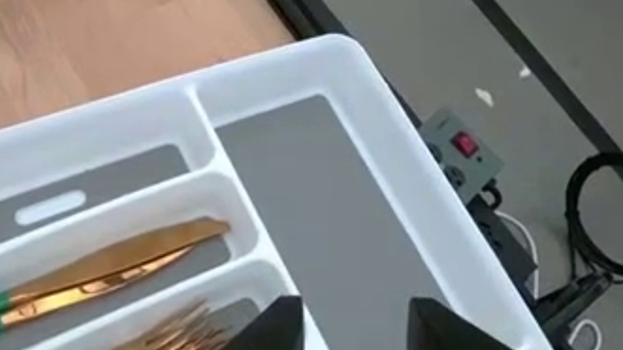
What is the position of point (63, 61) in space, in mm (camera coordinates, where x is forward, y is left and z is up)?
(421, 171, 78)

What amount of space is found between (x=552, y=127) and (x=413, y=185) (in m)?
1.395

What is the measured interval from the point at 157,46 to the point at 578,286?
1.111 feet

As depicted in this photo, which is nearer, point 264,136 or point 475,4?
point 264,136

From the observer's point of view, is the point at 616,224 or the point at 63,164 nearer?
the point at 63,164

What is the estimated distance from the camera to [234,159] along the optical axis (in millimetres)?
415

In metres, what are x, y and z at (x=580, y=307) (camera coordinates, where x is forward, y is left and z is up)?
(0.396, -0.175, -0.087)

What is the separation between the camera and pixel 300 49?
16.32 inches

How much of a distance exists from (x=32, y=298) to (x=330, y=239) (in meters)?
0.185

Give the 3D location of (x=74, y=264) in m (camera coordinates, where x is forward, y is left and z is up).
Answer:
(0.353, 0.139, -0.053)

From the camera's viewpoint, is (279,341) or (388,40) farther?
(388,40)

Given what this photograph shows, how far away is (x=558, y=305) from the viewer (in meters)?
0.400

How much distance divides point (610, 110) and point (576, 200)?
443mm

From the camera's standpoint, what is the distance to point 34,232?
0.325 meters

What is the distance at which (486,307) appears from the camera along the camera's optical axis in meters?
0.385

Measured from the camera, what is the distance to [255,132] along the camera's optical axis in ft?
1.407

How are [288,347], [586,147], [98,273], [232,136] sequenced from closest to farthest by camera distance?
[288,347], [98,273], [232,136], [586,147]

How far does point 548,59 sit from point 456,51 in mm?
295

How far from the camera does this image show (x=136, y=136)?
389 millimetres

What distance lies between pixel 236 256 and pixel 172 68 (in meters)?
0.149

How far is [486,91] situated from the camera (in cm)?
167.4

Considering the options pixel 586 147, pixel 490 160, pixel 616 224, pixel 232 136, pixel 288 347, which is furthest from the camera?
pixel 586 147

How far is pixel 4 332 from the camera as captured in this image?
330mm
